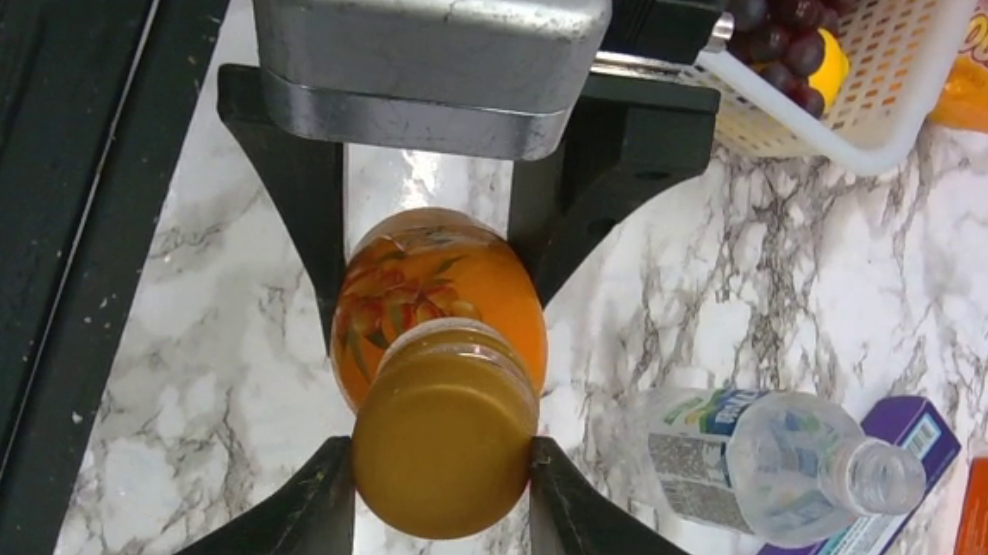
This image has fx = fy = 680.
Q: To get the bottle seen at column 771, row 466 out of the picture by the shortest sideways route, do I slide it right or left?
A: right
Q: After spinning the image a full circle, would the purple box seen at column 906, row 421 lie left or right of centre?
A: right
Q: Suppose the left side of the image were blacked out. Would the bottle seen at column 771, row 466 be hidden?
A: no
